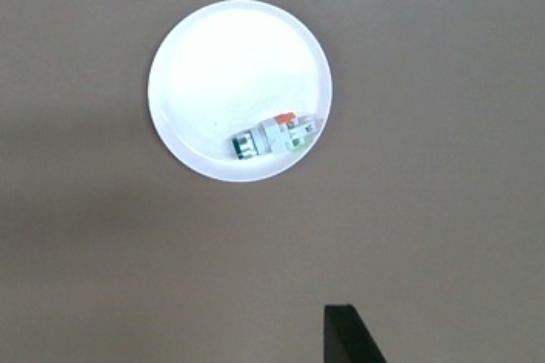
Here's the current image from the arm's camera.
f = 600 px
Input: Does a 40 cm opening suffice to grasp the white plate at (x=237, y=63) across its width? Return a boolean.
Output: true
